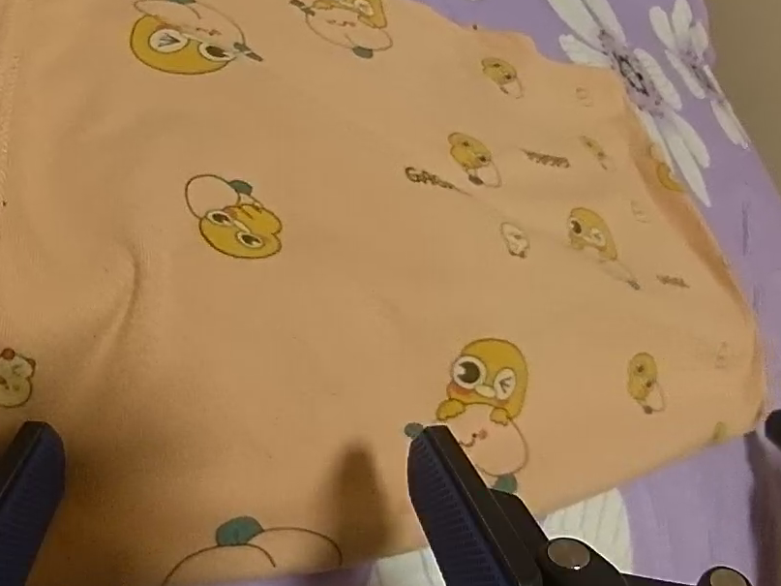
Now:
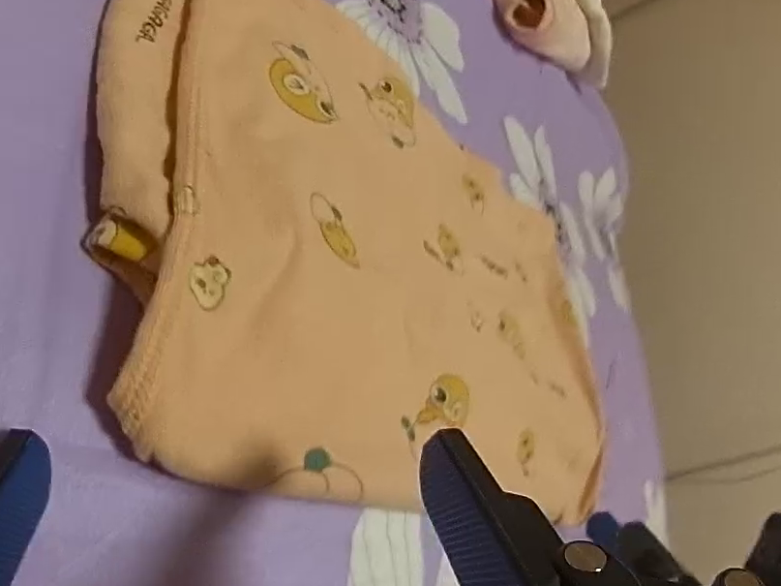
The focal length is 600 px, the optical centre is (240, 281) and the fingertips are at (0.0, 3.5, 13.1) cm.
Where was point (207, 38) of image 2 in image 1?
[19, 47]
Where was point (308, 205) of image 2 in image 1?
[178, 202]
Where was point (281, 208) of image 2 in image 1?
[114, 234]
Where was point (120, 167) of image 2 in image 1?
out of view
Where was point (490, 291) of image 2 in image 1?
[546, 190]
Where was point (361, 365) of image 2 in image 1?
[307, 380]
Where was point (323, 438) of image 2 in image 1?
[245, 502]
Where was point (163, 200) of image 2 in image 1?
out of view
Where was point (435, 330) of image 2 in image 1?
[441, 287]
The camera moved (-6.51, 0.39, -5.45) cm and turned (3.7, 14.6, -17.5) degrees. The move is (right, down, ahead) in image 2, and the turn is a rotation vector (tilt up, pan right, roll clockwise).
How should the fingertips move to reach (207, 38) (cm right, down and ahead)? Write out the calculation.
Match in image 1: (19, 47)
Lens distortion: noticeable, but triangulation still works here
With the camera's turn undone = (19, 47) rotated by (-3.7, -14.6, 17.5) degrees = (-77, -19)
Parallax in x = -77 - 207 = -284 px
Pixels from centre = -77 - 240 = -317 px
Depth = (focal length * move right - pixels from centre * move ahead) / parallax = (600 * (-6.51) - (-317) * (-5.45)) / (-284) = (-3906 - 1727.65) / (-284) = -5633.65 / (-284) = 19.8 cm
Right of the camera ≈ -1.2 cm
Down from the camera ≈ -8.6 cm
Offset = (right, down, depth) - fingertips = (-1.2, -8.6, 19.8) - (0.0, 3.5, 13.1) = (-1.2, -12.1, 6.7) cm
Between the fingers? no
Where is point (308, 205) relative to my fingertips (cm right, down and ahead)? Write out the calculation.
Match in image 1: (178, 202)
Lens distortion: small
With the camera's turn undone = (178, 202) rotated by (-3.7, -14.6, 17.5) degrees = (42, 198)
Parallax in x = 42 - 308 = -266 px
Pixels from centre = 42 - 240 = -198 px
Depth = (focal length * move right - pixels from centre * move ahead) / parallax = (600 * (-6.51) - (-198) * (-5.45)) / (-266) = (-3906 - 1079.1) / (-266) = -4985.1 / (-266) = 18.7 cm
Right of the camera = (x - centre x) * depth / focal length = (308 - 240) * 18.7 / 600 = 2.1 cm
Down from the camera = (y - centre y) * depth / focal length = (205 - 281) * 18.7 / 600 = -2.4 cm
Offset = (right, down, depth) - fingertips = (2.1, -2.4, 18.7) - (0.0, 3.5, 13.1) = (2.1, -5.9, 5.6) cm
Between the fingers? no
